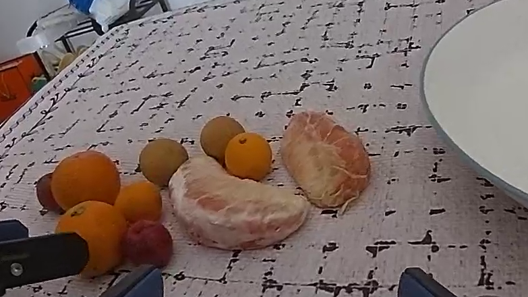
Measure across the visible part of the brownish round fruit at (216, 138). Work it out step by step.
Actual size ≈ 2.4 cm
Edges: (206, 154), (231, 118)
Size in the image = √((231 - 206)² + (154 - 118)²) = 44 px
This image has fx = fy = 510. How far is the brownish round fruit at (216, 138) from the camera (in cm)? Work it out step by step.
Depth = focal length × actual size / size in the image = 510 × 2.4 / 44 = 27.8 cm
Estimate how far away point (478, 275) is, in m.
0.174
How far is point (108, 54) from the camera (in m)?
0.518
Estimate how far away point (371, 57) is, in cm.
32.7
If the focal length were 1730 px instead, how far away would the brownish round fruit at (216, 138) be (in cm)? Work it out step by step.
Depth = focal length × actual size / size in the image = 1730 × 2.4 / 44 = 94.4 cm
